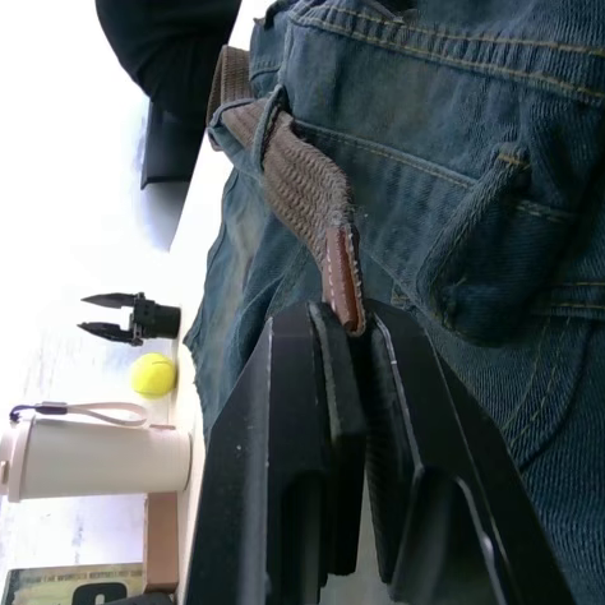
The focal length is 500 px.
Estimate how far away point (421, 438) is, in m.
0.061
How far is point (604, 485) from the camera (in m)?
0.103
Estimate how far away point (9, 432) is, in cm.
50.4
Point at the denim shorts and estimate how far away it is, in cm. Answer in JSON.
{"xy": [522, 143], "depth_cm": 11.1}
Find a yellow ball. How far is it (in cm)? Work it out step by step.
Position in the image: (153, 369)
Endpoints: (153, 352), (153, 397)
Size in the image = 397 - 352 = 45 px
True size ≈ 6.3 cm
Depth = focal length · true size / size in the image = 500 · 6.3 / 45 = 70.0 cm
